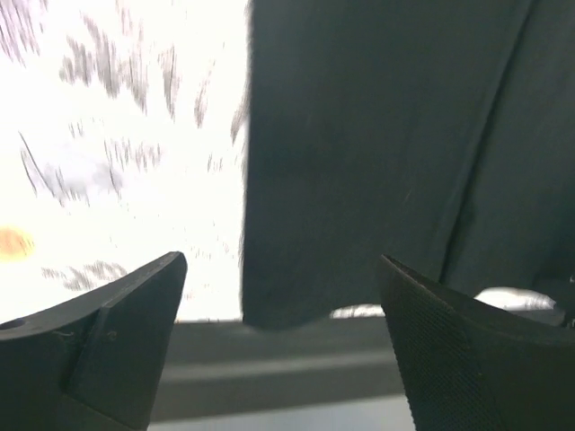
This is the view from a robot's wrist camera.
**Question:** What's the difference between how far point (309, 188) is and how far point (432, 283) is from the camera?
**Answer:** about 9.6 centimeters

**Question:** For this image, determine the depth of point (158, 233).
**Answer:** about 20.0 centimeters

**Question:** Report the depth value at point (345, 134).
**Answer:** about 19.0 centimeters

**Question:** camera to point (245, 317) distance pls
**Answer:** about 25.0 centimeters

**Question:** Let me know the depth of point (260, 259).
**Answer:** about 22.5 centimeters

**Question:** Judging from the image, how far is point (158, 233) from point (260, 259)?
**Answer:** about 6.4 centimeters

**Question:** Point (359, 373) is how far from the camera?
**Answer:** about 31.9 centimeters

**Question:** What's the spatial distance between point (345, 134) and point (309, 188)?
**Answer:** about 3.6 centimeters

